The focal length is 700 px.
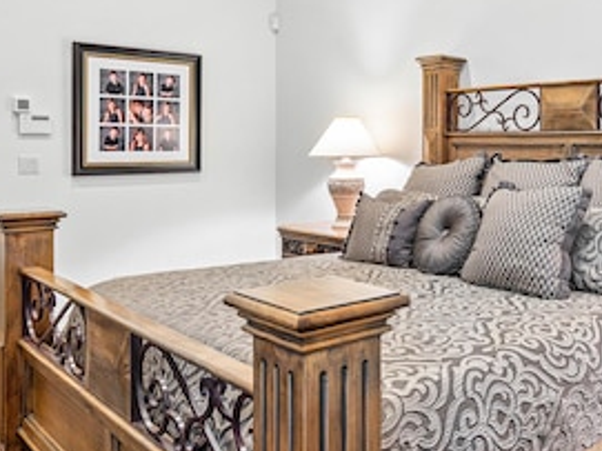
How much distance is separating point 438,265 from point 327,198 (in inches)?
89.1

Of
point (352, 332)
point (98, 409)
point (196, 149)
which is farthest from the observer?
point (196, 149)

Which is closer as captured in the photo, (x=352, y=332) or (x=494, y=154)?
(x=352, y=332)

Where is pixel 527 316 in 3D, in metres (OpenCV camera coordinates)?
(0.66, 0.27, 1.98)

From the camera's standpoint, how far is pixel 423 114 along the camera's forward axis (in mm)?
3967

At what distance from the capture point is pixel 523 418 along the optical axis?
1602 millimetres

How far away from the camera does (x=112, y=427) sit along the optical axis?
6.51ft

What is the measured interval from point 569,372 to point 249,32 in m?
4.08

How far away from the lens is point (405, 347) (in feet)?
5.59

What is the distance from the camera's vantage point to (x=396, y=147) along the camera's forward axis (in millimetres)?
4351

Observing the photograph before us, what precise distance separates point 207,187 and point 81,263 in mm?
968

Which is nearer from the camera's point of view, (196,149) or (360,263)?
(360,263)

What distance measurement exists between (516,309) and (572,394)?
37 cm

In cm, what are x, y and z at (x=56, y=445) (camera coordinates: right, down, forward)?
(-73, 67, 244)

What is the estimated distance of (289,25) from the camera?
17.0 ft

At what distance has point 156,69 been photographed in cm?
487

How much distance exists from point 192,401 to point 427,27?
3.03 m

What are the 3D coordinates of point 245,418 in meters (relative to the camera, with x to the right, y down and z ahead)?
(-0.10, 0.39, 1.51)

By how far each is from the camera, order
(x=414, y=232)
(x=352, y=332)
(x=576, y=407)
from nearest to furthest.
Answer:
(x=352, y=332) → (x=576, y=407) → (x=414, y=232)

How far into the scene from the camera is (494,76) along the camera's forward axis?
366 cm

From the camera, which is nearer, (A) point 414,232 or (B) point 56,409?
(B) point 56,409

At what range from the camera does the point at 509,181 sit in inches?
114

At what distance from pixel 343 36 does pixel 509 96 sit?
1561 mm
